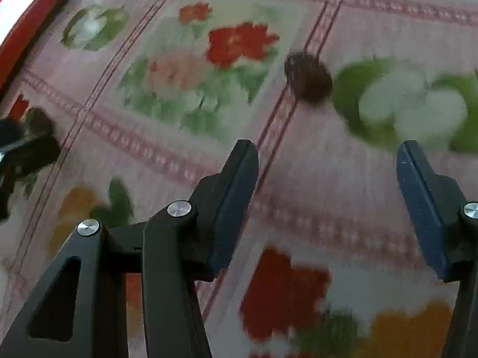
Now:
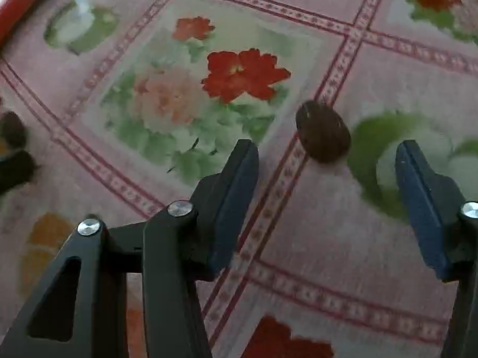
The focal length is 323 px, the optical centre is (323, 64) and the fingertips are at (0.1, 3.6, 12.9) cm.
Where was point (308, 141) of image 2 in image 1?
[295, 86]
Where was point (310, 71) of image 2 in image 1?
[296, 33]
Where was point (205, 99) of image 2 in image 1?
[208, 67]
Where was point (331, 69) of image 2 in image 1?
[315, 29]
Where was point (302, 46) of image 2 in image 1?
[289, 14]
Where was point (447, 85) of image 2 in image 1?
[420, 31]
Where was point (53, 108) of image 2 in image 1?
[76, 98]
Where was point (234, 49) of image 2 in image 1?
[230, 24]
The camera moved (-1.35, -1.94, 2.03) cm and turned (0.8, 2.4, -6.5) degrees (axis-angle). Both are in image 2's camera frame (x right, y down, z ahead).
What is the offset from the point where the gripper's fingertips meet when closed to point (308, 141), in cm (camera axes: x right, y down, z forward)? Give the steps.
Match in image 1: (295, 86)
Lens distortion: small
Corrected for the turn = (295, 86) rotated by (-0.8, -2.4, 6.5) degrees = (279, 87)
Shift in y = 87 - 141 = -54 px
Pixels from centre = 87 - 64 = 23 px
Depth = (focal length * move down - pixels from centre * move ahead) / shift = (323 * (-1.94) - 23 * 2.03) / (-54) = (-626.62 - 46.69) / (-54) = -673.31 / (-54) = 12.5 cm
Right of the camera = (x - centre x) * depth / focal length = (308 - 323) * 12.5 / 323 = -0.6 cm
Down from the camera = (y - centre y) * depth / focal length = (141 - 64) * 12.5 / 323 = 3.0 cm
Offset = (right, down, depth) - fingertips = (-0.6, 3.0, 12.5) - (0.1, 3.6, 12.9) = (-0.7, -0.6, -0.4) cm
Between the fingers? yes
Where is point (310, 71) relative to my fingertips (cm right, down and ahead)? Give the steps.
Match in image 1: (296, 33)
Lens distortion: small
Corrected for the turn = (296, 33) rotated by (-0.8, -2.4, 6.5) degrees = (286, 34)
Shift in y = 34 - 71 = -37 px
Pixels from centre = 34 - 64 = -30 px
Depth = (focal length * move down - pixels from centre * move ahead) / shift = (323 * (-1.94) - (-30) * 2.03) / (-37) = (-626.62 - (-60.9)) / (-37) = -565.72 / (-37) = 15.3 cm
Right of the camera = (x - centre x) * depth / focal length = (310 - 323) * 15.3 / 323 = -0.6 cm
Down from the camera = (y - centre y) * depth / focal length = (71 - 64) * 15.3 / 323 = 0.3 cm
Offset = (right, down, depth) - fingertips = (-0.6, 0.3, 15.3) - (0.1, 3.6, 12.9) = (-0.7, -3.3, 2.4) cm
Between the fingers? no
